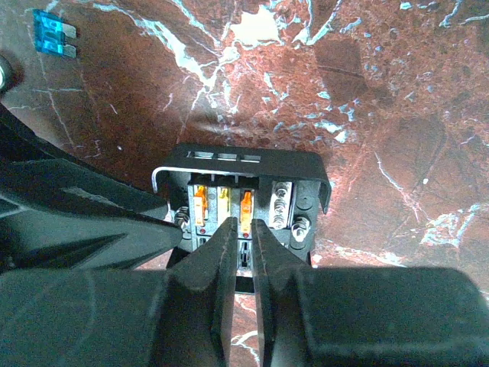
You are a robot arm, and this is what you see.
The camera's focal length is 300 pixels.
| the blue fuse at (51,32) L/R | Left. |
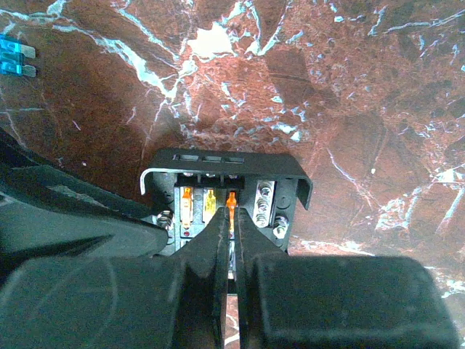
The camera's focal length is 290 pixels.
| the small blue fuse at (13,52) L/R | Left. |
